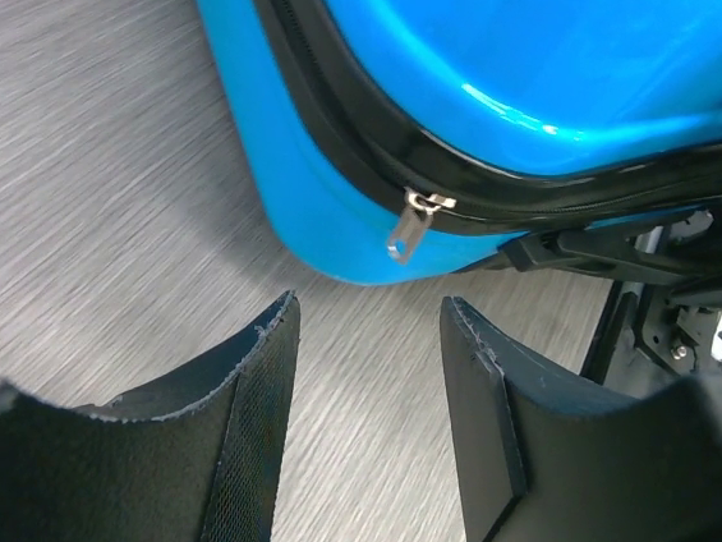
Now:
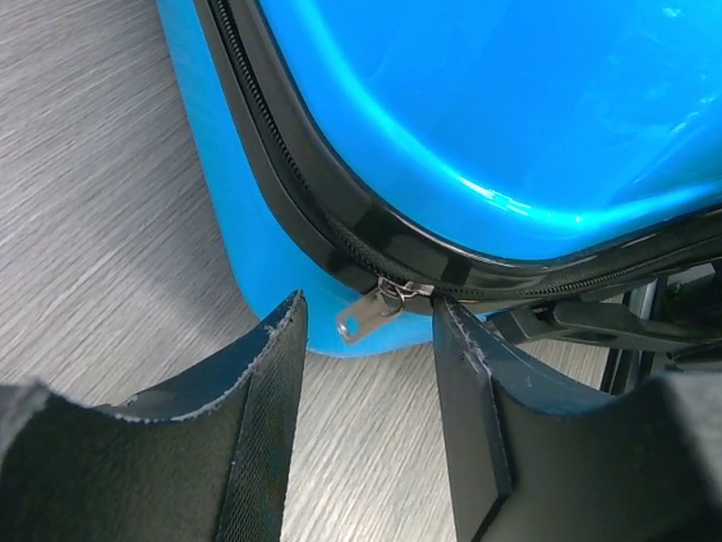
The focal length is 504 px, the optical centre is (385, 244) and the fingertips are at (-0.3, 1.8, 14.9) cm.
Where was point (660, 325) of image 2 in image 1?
[655, 256]
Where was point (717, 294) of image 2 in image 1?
[711, 234]
